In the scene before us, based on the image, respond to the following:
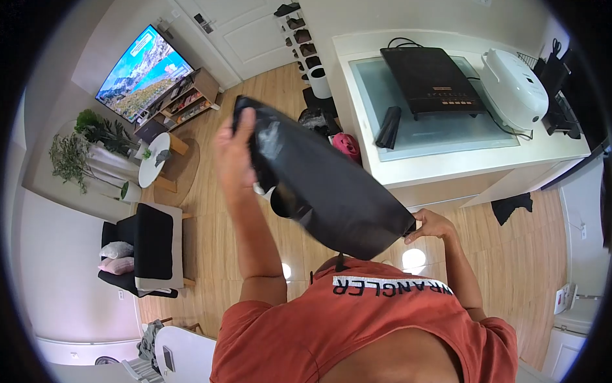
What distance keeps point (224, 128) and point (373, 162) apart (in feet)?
1.28

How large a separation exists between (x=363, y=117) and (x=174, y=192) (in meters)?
2.17

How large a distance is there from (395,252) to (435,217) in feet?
2.97

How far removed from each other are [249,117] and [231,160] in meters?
0.06

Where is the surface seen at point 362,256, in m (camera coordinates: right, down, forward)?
(0.116, 0.131, 0.381)

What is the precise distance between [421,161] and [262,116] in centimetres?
41.2

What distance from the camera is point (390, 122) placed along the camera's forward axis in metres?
0.50

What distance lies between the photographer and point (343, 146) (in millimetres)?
1051

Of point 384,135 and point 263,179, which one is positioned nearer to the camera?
point 263,179

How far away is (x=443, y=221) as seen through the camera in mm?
366

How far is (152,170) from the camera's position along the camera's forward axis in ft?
5.40

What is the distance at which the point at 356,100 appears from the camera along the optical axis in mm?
589

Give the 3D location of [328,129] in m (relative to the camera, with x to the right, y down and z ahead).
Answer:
(0.159, -0.435, 1.361)

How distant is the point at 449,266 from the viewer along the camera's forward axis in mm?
338

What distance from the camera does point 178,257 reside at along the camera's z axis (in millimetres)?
1435

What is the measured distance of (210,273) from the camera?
152.2 cm

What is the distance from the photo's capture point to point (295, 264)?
54.97 inches

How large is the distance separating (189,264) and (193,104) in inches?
72.94

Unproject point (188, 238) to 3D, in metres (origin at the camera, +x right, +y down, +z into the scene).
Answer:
(-1.178, 0.455, 1.707)
